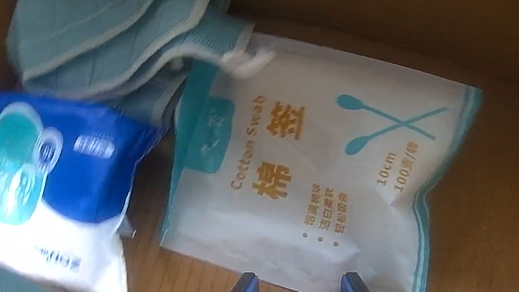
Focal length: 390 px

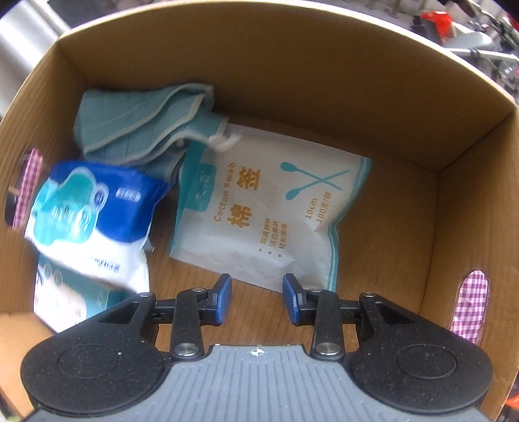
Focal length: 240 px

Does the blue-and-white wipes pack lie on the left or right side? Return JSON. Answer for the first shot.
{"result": "left"}
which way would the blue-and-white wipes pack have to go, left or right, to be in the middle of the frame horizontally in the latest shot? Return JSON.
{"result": "right"}
